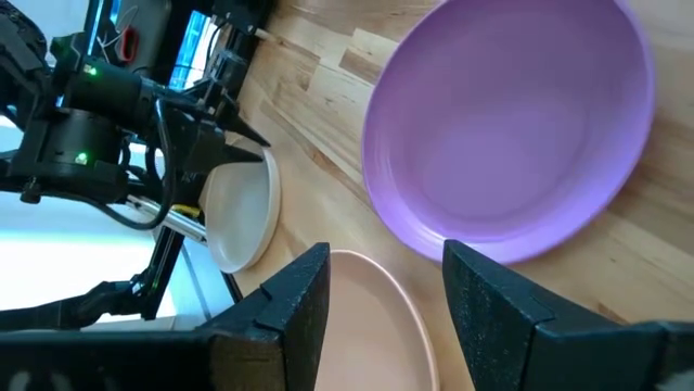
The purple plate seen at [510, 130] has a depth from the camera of 24cm.
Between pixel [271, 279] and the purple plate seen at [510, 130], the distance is 21cm.
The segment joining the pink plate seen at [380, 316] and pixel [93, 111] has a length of 32cm.
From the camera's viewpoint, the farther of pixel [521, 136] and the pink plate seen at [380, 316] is the pink plate seen at [380, 316].
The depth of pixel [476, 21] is 26cm.
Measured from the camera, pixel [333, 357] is 33cm away.
